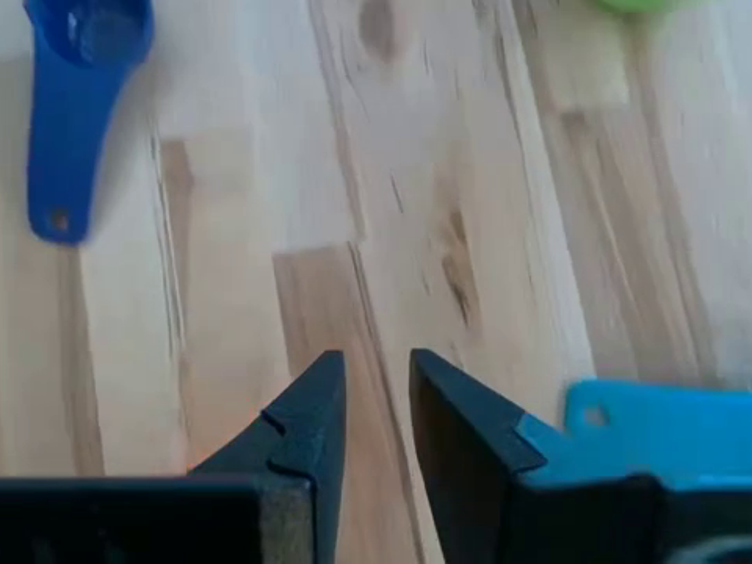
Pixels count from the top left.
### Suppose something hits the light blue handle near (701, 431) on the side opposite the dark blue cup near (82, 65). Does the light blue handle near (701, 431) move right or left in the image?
Left

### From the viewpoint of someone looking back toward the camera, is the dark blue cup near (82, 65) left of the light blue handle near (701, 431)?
No

